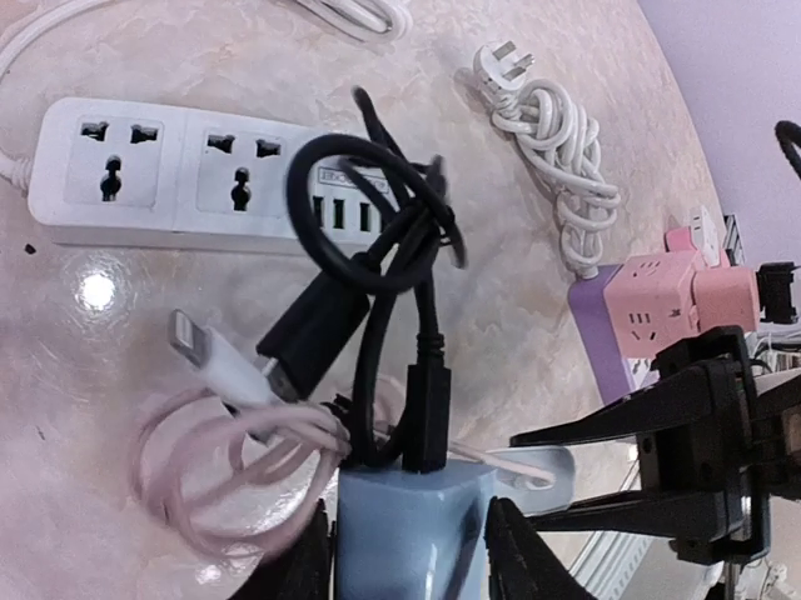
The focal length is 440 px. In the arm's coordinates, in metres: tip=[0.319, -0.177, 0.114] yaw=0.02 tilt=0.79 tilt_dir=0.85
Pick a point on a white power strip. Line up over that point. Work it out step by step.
White power strip: pixel (143, 175)
Where the gripper would land: (407, 519)
Offset right in the picture ≈ -0.058 m
Offset up in the picture ≈ 0.100 m
Picture right, in the arm's axes = (cos(yaw), sin(yaw)) = (cos(0.02), sin(0.02)) = (1.000, 0.020)
Picture up, in the arm's axes = (-sin(yaw), cos(yaw)) = (-0.020, 1.000)
Move = offset right × picture right + offset up × picture up = -0.058 × (1.000, 0.020) + 0.100 × (-0.020, 1.000) = (-0.060, 0.099) m
New position = tip + move = (0.319, -0.177) + (-0.060, 0.099) = (0.259, -0.078) m
Length of the move = √((-0.060)² + 0.099²) = 0.116 m
Lined up already (within 0.02 m)? 0.116 ≥ 0.02, so no
